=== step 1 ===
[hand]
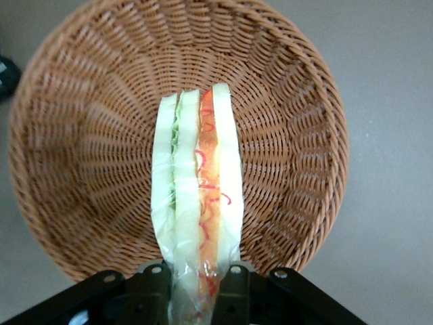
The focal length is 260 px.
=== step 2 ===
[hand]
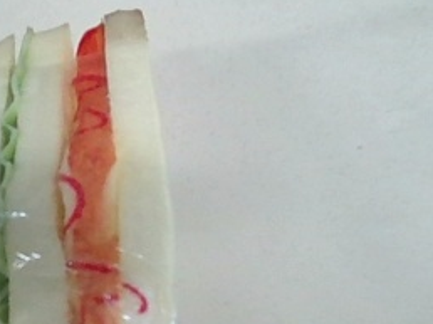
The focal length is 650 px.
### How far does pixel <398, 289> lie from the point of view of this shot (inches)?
11 inches

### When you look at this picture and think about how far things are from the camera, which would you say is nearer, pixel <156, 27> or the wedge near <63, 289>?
the wedge near <63, 289>

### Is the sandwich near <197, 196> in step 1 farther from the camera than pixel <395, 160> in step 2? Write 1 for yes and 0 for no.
0

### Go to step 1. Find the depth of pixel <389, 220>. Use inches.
11 inches

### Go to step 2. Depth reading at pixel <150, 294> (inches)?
6 inches

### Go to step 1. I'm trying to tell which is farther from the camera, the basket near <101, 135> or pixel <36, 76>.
the basket near <101, 135>

